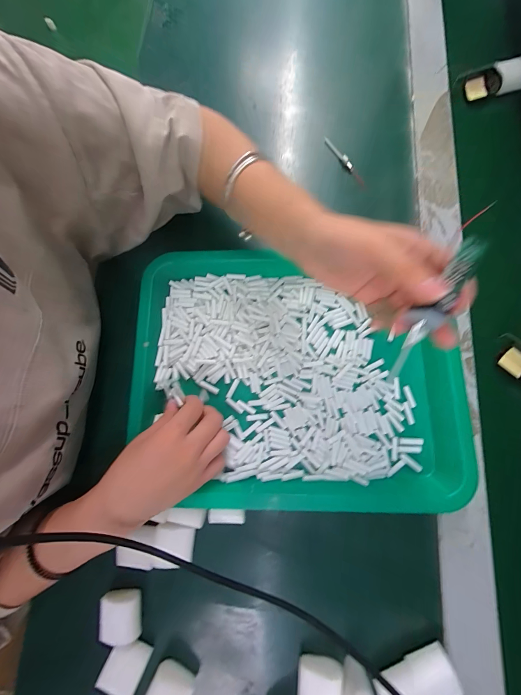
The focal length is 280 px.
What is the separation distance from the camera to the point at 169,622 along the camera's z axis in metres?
0.276

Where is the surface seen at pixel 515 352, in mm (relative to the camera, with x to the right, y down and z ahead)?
(286, 5, 309)

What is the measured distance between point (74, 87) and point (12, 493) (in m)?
0.294

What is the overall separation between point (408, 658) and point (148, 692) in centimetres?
23.6

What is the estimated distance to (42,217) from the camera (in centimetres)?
23.2

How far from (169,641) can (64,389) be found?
0.261m

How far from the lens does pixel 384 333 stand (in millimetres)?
304

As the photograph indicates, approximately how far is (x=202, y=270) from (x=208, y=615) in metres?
0.359

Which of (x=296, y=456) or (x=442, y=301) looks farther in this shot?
(x=296, y=456)

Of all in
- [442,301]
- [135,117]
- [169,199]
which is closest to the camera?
[442,301]

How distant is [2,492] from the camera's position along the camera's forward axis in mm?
194

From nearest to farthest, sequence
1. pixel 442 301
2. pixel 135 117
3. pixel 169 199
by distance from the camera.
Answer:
pixel 442 301 → pixel 135 117 → pixel 169 199

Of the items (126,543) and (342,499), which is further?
(342,499)

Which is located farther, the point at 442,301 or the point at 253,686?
the point at 253,686

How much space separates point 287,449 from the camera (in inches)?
11.39

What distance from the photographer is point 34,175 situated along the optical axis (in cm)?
21.1

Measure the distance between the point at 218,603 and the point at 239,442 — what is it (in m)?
0.163

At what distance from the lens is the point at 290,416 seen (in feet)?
0.968

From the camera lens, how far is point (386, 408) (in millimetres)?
292

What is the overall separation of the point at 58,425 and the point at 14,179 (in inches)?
7.65

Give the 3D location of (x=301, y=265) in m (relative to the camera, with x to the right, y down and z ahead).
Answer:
(0.034, -0.067, 0.226)

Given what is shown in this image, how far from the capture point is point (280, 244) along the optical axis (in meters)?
0.230

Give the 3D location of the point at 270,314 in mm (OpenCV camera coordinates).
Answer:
(11, -37, 312)
